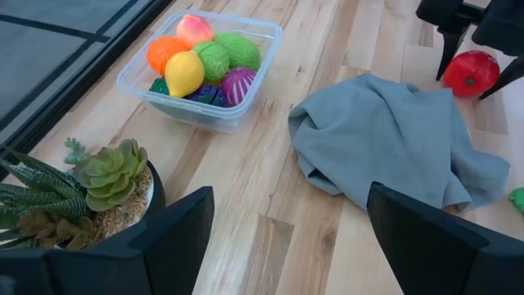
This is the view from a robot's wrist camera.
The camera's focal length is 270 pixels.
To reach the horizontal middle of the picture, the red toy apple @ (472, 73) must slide left.
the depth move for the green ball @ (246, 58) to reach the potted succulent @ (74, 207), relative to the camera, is closer
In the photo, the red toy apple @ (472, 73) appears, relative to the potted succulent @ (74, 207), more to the right.
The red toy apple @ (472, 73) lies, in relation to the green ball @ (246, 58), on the right side of it in the image.
